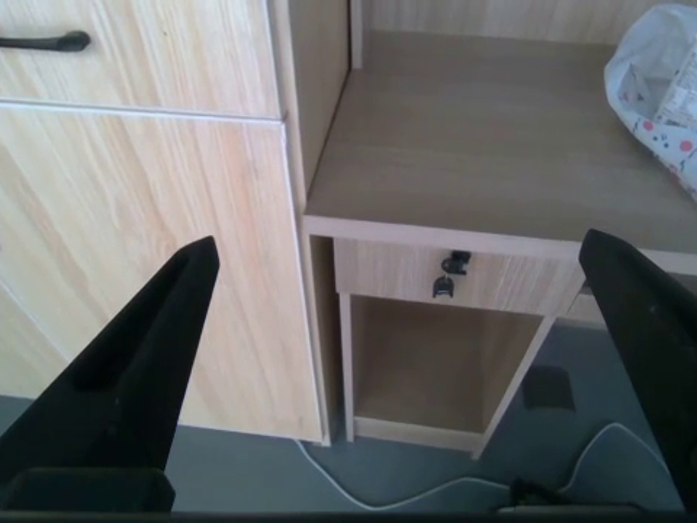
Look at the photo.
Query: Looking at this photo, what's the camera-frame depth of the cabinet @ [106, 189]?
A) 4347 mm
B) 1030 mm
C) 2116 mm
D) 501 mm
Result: D)
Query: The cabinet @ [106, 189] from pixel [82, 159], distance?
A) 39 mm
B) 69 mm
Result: A)
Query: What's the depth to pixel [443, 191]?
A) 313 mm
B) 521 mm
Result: B)
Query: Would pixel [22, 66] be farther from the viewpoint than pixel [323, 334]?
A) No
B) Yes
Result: A)
